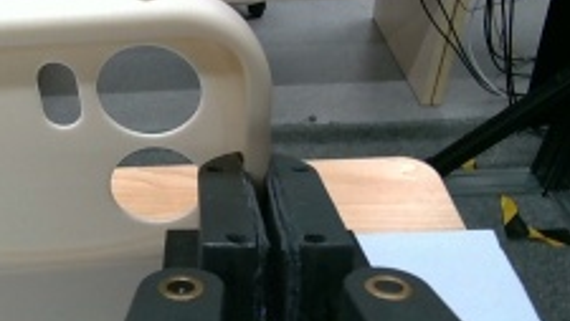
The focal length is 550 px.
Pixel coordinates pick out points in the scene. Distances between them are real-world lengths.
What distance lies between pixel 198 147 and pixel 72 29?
4.4 cm

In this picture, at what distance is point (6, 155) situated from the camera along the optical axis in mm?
112

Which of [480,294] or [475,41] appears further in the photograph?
[475,41]

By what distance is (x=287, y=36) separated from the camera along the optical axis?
1.928 meters

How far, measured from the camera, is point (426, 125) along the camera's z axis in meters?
1.546

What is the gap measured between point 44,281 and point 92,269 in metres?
0.015

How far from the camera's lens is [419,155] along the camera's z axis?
144.1 cm

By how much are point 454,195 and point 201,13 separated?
4.344 feet

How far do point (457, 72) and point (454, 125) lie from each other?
0.498 ft

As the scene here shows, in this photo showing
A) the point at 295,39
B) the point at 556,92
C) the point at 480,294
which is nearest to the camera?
the point at 480,294

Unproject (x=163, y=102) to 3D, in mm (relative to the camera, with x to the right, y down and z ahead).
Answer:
(-363, -173, 1605)

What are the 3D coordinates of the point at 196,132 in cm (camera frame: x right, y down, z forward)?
(-2.0, -0.6, 12.1)

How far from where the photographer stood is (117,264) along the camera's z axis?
5.74 inches

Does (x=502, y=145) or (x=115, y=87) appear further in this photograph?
(x=115, y=87)

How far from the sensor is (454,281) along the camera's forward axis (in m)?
0.326

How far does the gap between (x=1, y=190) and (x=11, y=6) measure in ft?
0.164

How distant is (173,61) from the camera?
178.6 centimetres

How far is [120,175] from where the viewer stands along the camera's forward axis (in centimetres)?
41.3

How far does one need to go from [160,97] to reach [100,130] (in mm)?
1556

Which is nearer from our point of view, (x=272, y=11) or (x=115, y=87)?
(x=115, y=87)

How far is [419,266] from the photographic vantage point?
13.09 inches

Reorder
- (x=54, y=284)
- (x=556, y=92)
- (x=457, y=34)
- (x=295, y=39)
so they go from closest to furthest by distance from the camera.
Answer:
(x=54, y=284), (x=556, y=92), (x=457, y=34), (x=295, y=39)

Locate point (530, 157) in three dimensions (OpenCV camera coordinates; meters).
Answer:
(0.598, -0.006, 1.455)
